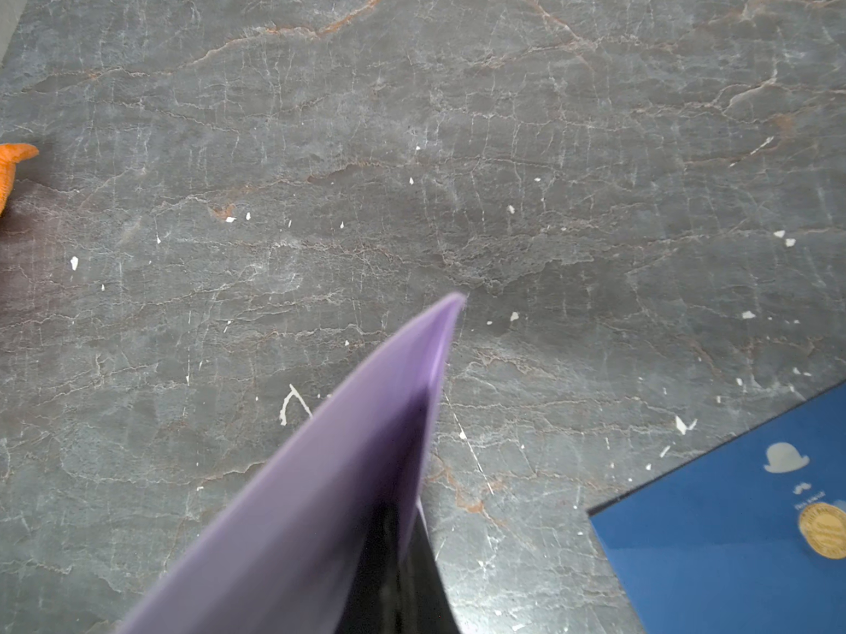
1. If the robot kept only the right half of the image, would the round gold seal at pixel [824, 523] still be visible?
yes
2. If a vertical line through the gripper splits the frame and I delete the piece holding the round gold seal at pixel [824, 523], is it the right or left piece that gets deleted?
right
3. With the camera turning rightward, would whatever is at the centre of the current view leave the shot earlier or later than the blue envelope at pixel [715, 562]?
earlier
